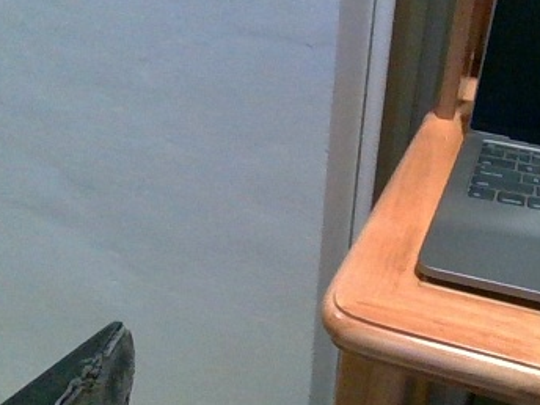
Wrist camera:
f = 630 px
Along where the gripper points, the separation between its tips and the desk leg @ <380, 399> is 181 millimeters.
To line up on the desk leg @ <380, 399>, the camera view shows the gripper should go down.
